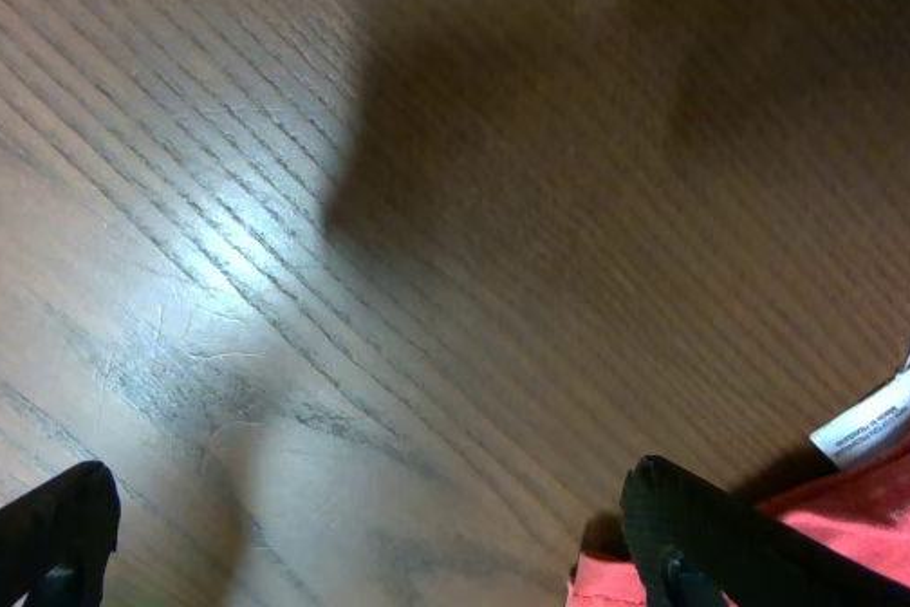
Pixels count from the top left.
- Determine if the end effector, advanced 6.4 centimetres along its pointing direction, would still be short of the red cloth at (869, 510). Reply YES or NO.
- NO
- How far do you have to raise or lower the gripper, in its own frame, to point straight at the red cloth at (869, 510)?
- Down by 4.5 centimetres
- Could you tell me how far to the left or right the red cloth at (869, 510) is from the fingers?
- Right by 12.8 centimetres
